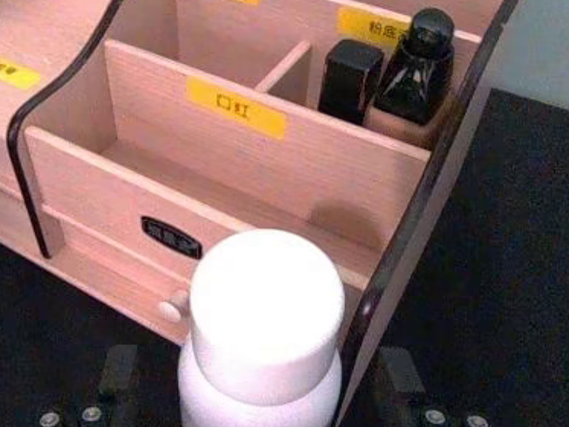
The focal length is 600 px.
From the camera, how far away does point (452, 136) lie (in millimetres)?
224

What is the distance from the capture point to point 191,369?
0.490 ft

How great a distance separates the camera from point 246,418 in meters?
0.144

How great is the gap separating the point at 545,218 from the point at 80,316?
0.869ft

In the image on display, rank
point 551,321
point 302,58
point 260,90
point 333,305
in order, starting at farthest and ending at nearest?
point 551,321 > point 302,58 > point 260,90 > point 333,305

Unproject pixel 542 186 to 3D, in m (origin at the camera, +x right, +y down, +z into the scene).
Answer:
(0.157, -0.017, 0.380)

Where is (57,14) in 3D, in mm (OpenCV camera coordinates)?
(-131, -115, 329)

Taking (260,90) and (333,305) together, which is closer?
(333,305)

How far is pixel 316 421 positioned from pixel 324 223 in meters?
0.138

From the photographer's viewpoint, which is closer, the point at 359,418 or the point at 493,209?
the point at 359,418

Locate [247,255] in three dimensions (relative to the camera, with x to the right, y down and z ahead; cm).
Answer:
(-0.9, 1.0, 13.9)

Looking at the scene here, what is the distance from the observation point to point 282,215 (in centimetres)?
28.7

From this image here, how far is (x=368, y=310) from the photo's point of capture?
19.6 centimetres

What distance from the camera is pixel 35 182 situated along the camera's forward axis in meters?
0.269

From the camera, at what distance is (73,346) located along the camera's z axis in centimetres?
27.9

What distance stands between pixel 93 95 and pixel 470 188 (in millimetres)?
229

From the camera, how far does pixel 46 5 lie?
1.099ft

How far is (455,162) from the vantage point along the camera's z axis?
0.947 feet

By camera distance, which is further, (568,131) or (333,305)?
(568,131)

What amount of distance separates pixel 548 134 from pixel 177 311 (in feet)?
0.940

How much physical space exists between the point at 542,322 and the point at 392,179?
5.05 inches

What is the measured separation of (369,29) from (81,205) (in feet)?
0.500

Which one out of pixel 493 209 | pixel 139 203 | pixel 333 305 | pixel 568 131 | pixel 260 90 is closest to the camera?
pixel 333 305
